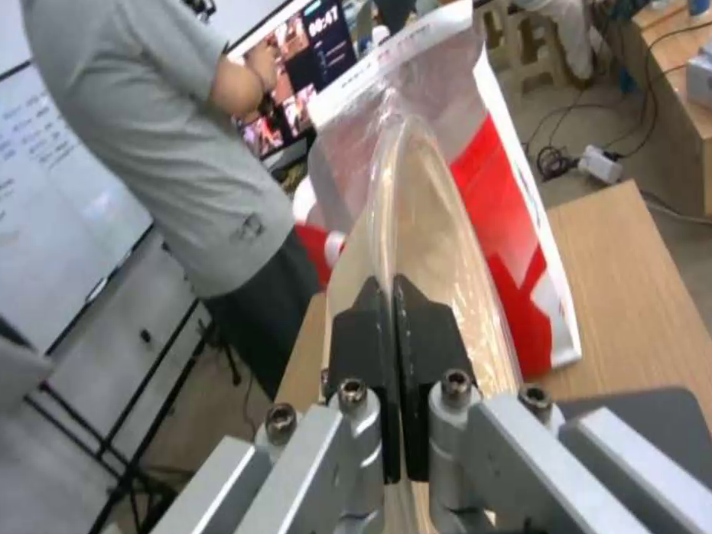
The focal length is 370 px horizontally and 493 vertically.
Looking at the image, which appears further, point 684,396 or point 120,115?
point 120,115

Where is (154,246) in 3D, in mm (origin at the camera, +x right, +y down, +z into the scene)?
(-1388, -105, 2546)

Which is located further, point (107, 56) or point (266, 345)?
point (266, 345)

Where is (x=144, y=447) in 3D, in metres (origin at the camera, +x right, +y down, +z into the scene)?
(-1.347, 0.863, 2.347)

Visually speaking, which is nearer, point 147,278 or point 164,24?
point 164,24

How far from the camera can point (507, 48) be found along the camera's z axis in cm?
287.4

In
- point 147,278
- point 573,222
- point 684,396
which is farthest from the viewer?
point 147,278

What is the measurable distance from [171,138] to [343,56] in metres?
0.719

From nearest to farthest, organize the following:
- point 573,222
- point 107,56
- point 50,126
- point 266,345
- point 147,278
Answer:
point 573,222
point 107,56
point 266,345
point 50,126
point 147,278

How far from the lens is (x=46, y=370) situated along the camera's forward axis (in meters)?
1.219

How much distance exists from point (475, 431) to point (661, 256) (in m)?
0.588

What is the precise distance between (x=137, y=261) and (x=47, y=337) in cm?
62.0

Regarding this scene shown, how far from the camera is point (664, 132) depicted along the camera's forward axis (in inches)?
59.50

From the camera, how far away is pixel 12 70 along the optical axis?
194.7 centimetres

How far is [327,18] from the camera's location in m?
1.286

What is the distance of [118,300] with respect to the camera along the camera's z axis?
2340mm

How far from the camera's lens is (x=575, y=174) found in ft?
6.194

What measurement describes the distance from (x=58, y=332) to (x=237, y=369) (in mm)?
962

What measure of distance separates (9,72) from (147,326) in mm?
1265

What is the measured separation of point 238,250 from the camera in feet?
2.951

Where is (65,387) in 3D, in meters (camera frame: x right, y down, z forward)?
(-1.638, 0.510, 2.067)

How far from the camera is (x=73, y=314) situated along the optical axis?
6.694 ft

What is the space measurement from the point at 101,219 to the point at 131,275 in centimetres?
32.6
